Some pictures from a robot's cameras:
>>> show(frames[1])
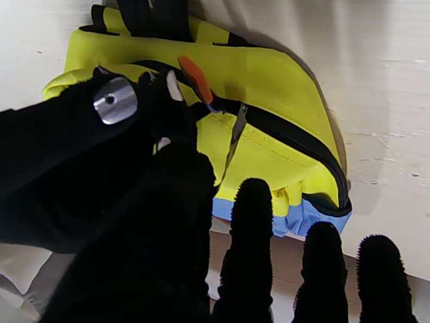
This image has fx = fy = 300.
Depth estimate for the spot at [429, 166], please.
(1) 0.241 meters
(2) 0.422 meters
1

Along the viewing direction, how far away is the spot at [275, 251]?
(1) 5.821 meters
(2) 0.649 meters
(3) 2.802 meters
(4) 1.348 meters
2

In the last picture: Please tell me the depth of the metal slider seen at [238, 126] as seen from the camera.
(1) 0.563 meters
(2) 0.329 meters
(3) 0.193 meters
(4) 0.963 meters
3

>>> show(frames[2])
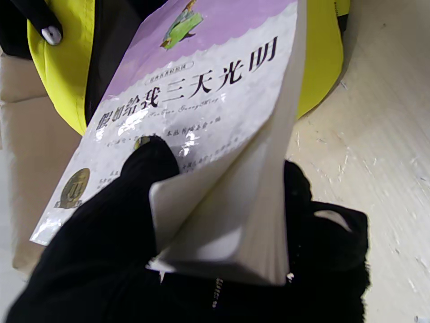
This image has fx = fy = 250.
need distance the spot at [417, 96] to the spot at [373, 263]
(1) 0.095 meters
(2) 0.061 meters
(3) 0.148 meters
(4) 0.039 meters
3

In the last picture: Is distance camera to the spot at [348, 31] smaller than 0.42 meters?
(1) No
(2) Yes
2

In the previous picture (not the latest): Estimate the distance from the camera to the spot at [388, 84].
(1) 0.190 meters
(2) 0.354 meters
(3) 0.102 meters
1

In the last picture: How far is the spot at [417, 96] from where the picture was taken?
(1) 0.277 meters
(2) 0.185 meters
2

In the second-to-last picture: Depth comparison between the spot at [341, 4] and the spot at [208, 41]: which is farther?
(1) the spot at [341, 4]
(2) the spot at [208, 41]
2

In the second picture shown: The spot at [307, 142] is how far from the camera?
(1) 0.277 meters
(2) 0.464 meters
1

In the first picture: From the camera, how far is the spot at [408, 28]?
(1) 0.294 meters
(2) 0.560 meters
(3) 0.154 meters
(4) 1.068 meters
3

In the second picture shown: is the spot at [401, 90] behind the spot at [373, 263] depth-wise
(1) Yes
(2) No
2

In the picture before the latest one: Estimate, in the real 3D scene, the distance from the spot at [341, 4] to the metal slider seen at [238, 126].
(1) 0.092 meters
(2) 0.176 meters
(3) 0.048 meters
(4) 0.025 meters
1

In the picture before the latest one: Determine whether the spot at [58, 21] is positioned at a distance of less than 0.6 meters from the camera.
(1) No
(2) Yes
2

